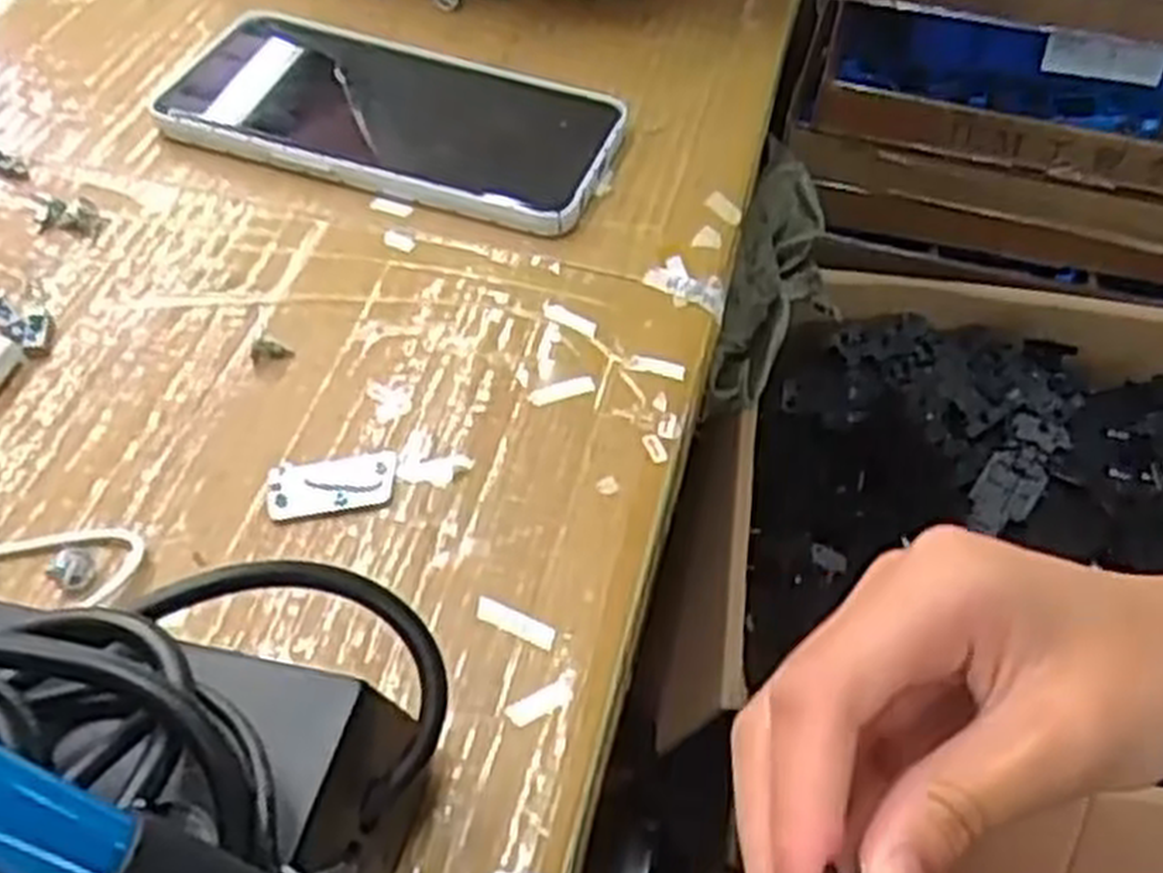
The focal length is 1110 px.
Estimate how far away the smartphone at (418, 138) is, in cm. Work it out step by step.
Edges: (186, 69), (608, 174)
True size across the view ≈ 17.0 cm
Size in pixels = √((608 − 186)² + (174 − 69)²) = 435 px
Distance = focal length × true size ÷ size in pixels = 1110 × 17.0 ÷ 435 = 43.4 cm
